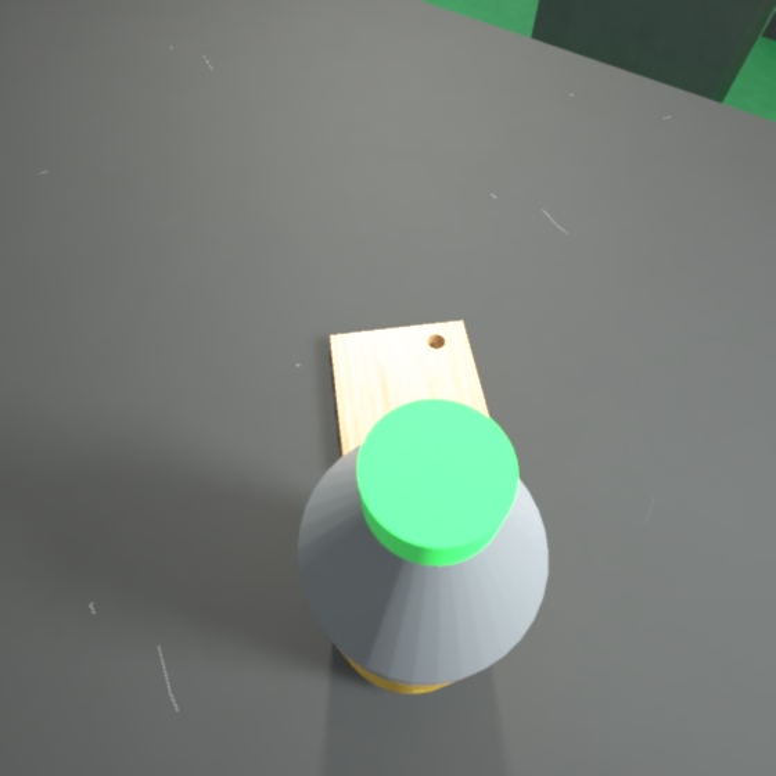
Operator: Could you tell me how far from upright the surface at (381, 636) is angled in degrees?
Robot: 32°
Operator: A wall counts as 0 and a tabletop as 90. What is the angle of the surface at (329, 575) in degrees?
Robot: 32°
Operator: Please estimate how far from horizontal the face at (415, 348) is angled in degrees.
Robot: 0°
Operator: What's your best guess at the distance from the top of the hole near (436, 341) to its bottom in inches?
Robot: 0.3 in
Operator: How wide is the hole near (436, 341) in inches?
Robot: 0.4 in
